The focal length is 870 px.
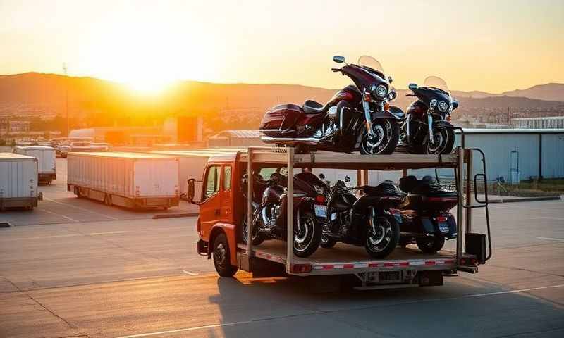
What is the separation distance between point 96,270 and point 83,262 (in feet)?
5.16

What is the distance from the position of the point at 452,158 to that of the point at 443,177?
34297mm

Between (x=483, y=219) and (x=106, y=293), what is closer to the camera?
(x=106, y=293)

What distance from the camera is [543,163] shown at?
56.0 m

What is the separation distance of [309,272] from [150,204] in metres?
23.0

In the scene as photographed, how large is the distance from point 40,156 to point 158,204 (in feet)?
71.3

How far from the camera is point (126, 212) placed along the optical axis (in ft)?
117

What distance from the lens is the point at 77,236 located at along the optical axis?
86.7 feet

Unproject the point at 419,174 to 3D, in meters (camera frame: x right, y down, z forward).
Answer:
(7.82, 0.34, 49.41)

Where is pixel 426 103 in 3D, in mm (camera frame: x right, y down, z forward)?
(2520, -1152, 15141)

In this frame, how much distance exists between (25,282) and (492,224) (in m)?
17.0

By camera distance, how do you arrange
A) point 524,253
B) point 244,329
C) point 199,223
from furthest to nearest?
point 524,253 → point 199,223 → point 244,329

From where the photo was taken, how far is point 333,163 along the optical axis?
45.1 feet

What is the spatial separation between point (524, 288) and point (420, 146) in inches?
120

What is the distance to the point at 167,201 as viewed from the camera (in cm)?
3559

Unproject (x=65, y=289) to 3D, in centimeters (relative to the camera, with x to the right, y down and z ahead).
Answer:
(-391, 219, 1567)

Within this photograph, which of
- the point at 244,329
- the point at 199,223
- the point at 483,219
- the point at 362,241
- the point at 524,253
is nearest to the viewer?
the point at 244,329

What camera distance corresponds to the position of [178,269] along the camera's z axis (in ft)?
59.8

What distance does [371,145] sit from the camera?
14.1 metres

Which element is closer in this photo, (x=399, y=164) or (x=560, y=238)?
(x=399, y=164)

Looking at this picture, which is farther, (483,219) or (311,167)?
(483,219)

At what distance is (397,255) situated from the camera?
1420 centimetres

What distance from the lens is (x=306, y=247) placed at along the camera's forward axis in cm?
1357
